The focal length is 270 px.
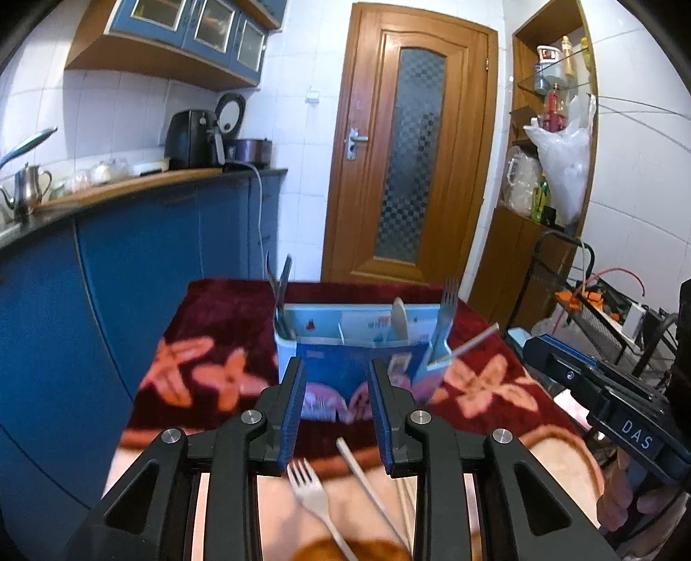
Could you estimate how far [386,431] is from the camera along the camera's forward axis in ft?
0.242

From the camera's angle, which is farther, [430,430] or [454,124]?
[454,124]

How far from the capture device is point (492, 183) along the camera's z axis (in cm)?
130.1

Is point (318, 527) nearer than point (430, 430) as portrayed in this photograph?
No

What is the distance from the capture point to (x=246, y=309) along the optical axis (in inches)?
17.25

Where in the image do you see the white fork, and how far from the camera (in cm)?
(312, 495), 18.3 cm

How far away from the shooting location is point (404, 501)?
17.9 cm

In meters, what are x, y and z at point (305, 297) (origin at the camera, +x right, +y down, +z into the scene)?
(-0.076, 0.032, 0.508)

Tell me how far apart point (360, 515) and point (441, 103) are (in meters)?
1.626

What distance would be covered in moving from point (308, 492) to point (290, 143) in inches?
61.93

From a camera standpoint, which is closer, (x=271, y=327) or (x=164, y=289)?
(x=271, y=327)

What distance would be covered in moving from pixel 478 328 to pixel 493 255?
908 mm

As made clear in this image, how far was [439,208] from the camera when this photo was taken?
142.0 cm

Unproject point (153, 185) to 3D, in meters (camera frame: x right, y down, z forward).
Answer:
(-0.487, -0.251, 0.535)

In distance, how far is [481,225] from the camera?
1409 millimetres

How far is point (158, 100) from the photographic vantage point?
84.8 centimetres

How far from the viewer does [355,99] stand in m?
1.224

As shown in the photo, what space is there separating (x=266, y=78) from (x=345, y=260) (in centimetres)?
123.6

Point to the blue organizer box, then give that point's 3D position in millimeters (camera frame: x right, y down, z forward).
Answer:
(345, 346), at (0, 54, 219)
